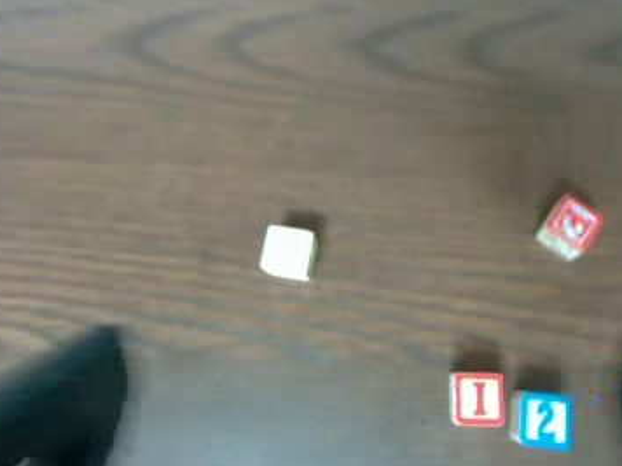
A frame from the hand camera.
[request] alignment move for the blue-marked cube in cm? Answer in JSON. Use signs: + is right and down.
[reply] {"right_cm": 10.7, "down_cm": 22.9}
[request] How far ahead along the tool axis is the blue-marked cube from the TCP in cm? Answer in JSON.
[reply] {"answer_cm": 16.8}
